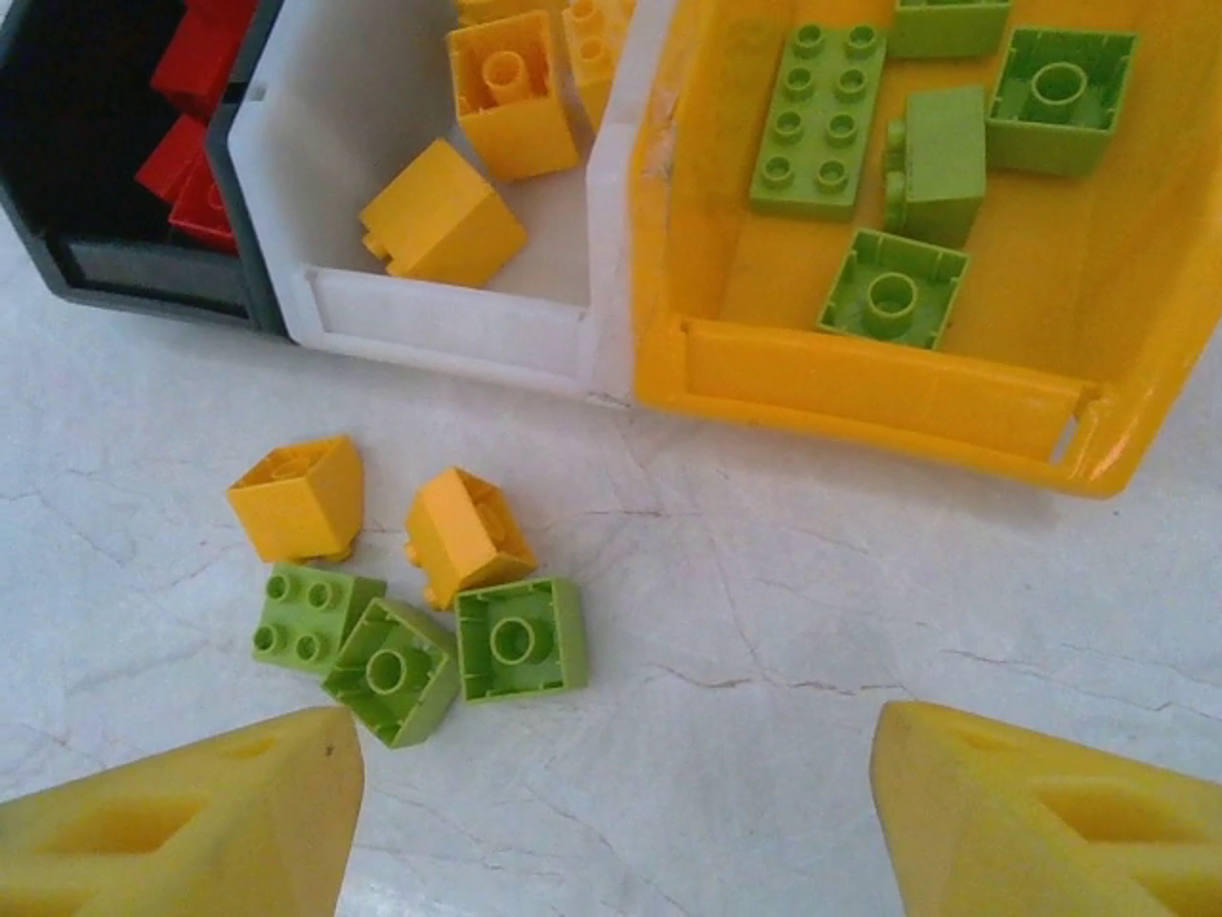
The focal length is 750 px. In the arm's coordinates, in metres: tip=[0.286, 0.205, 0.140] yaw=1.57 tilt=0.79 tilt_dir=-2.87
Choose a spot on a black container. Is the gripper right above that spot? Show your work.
Black container: at (83, 119)
Spot straight below the gripper: (733, 711)
Gap right in the picture ~ -0.222 m
Gap up in the picture ~ 0.213 m
Picture right, in the arm's axes = (cos(yaw), sin(yaw)) = (cos(1.57), sin(1.57)) = (0.001, 1.000)
Picture up, in the arm's axes = (-sin(yaw), cos(yaw)) = (-1.000, 0.001)
Move = gap right * picture right + gap up * picture up = -0.222 * (0.001, 1.000) + 0.213 * (-1.000, 0.001) = (-0.213, -0.222) m
Target = tip + move = (0.286, 0.205) + (-0.213, -0.222) = (0.073, -0.017) m
Distance to move = sqrt((-0.213)**2 + (-0.222)**2) = 0.308 m
Lined up (within 0.02 m)? 0.308 >= 0.02, so no
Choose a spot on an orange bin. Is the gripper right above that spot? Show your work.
Orange bin: at (1089, 310)
Spot straight below the gripper: (733, 711)
Gap right in the picture ~ 0.101 m
Gap up in the picture ~ 0.098 m
Picture right, in the arm's axes = (cos(yaw), sin(yaw)) = (cos(1.57), sin(1.57)) = (0.001, 1.000)
Picture up, in the arm's axes = (-sin(yaw), cos(yaw)) = (-1.000, 0.001)
Move = gap right * picture right + gap up * picture up = 0.101 * (0.001, 1.000) + 0.098 * (-1.000, 0.001) = (-0.098, 0.101) m
Target = tip + move = (0.286, 0.205) + (-0.098, 0.101) = (0.188, 0.306) m
Distance to move = sqrt((-0.098)**2 + 0.101**2) = 0.141 m
Lined up (within 0.02 m)? 0.141 >= 0.02, so no
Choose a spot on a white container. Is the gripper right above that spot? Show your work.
White container: at (350, 86)
Spot straight below the gripper: (733, 711)
Gap right in the picture ~ -0.099 m
Gap up in the picture ~ 0.188 m
Picture right, in the arm's axes = (cos(yaw), sin(yaw)) = (cos(1.57), sin(1.57)) = (0.001, 1.000)
Picture up, in the arm's axes = (-sin(yaw), cos(yaw)) = (-1.000, 0.001)
Move = gap right * picture right + gap up * picture up = -0.099 * (0.001, 1.000) + 0.188 * (-1.000, 0.001) = (-0.188, -0.099) m
Target = tip + move = (0.286, 0.205) + (-0.188, -0.099) = (0.098, 0.106) m
Distance to move = sqrt((-0.188)**2 + (-0.099)**2) = 0.212 m
Lined up (within 0.02 m)? 0.212 >= 0.02, so no
